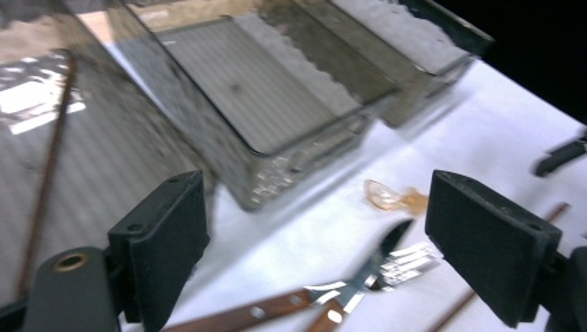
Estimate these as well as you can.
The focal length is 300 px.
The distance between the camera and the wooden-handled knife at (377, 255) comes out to 0.235 m.
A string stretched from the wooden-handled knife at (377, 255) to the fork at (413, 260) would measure 0.036 m.
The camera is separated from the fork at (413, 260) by 0.247 m.
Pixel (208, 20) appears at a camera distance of 0.381 m.
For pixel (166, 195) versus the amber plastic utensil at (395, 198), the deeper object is the amber plastic utensil at (395, 198).
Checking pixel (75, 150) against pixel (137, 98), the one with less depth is pixel (137, 98).
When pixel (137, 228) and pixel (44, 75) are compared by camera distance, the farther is pixel (44, 75).
